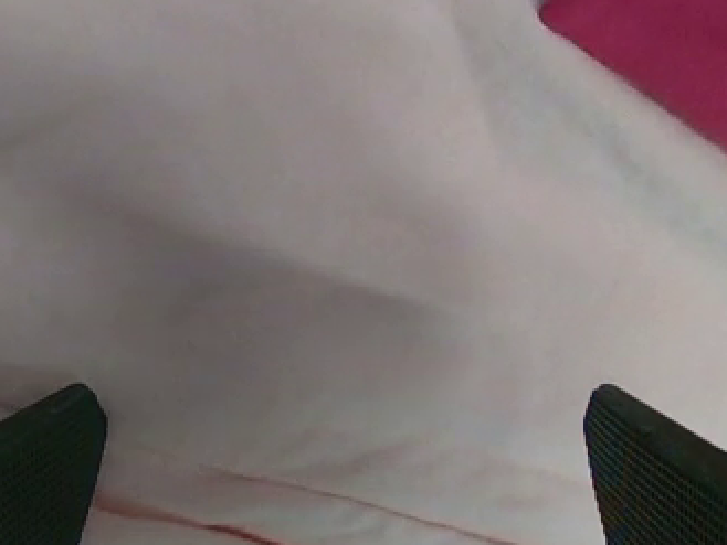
Is it the case that the surface at 624,212 is closer to the camera than the surface at 244,305? Yes or no? -> no
the depth at the surface at 91,296? -> I'd estimate 150 mm.
Q: distance between the surface at 314,365 and the surface at 549,9? -> Straight line: 79 mm.
distance from camera to the surface at 314,365? -> It's 169 mm away.
In this picture, how far from the camera is the surface at 549,9? -> 154 mm.
please estimate depth for the surface at 622,80 -> It's 166 mm away.
Report the depth value at the surface at 330,449. -> Its depth is about 173 mm.
